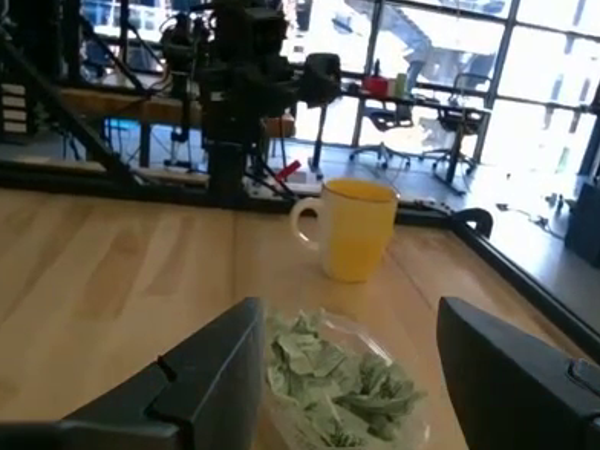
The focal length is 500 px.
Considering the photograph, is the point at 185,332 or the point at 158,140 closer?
the point at 185,332

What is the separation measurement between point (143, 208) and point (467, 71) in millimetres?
4643

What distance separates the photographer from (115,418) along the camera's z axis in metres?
0.057

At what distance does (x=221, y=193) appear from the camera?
0.745 m

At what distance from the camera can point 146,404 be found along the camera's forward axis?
6.0cm

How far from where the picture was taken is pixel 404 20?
181.82 inches

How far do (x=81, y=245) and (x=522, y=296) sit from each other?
518 millimetres

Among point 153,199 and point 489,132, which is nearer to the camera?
point 153,199

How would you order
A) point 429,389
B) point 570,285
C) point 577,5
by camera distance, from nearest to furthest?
point 429,389 < point 570,285 < point 577,5

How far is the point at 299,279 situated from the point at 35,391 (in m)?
0.289

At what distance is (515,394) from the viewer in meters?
0.075

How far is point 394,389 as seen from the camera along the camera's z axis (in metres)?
0.312

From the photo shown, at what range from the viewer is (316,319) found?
0.360 m

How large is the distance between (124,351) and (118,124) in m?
1.444

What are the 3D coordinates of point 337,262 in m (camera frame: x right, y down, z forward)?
(0.042, 0.042, 0.555)

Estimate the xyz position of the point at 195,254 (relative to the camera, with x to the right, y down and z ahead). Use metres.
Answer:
(-0.121, 0.035, 0.584)

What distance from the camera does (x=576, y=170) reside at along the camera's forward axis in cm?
475.6

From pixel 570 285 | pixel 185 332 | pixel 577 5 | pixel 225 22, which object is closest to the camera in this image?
pixel 185 332

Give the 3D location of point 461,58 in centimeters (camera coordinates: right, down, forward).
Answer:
(153.4, -157.2, 471.9)

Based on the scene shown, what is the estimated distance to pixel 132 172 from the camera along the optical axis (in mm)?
729

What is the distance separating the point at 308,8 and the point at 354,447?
4.773 metres

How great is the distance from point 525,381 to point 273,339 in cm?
28.0

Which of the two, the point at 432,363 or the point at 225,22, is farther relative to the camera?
the point at 225,22
